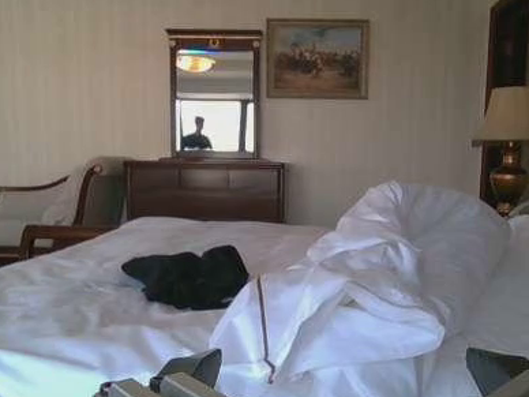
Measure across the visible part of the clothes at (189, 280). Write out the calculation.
Actual size ≈ 23.7 cm
Endpoints: (142, 287), (249, 273)
Size in the image = √((249 - 142)² + (287 - 273)²) = 108 px
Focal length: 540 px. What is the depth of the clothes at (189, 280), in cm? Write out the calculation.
Depth = focal length × actual size / size in the image = 540 × 23.7 / 108 = 118.5 cm
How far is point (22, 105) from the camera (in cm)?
426.7
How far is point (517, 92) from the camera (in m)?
2.924
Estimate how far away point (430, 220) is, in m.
1.242
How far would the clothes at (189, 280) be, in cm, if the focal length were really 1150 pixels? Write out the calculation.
Depth = focal length × actual size / size in the image = 1150 × 23.7 / 108 = 252.4 cm
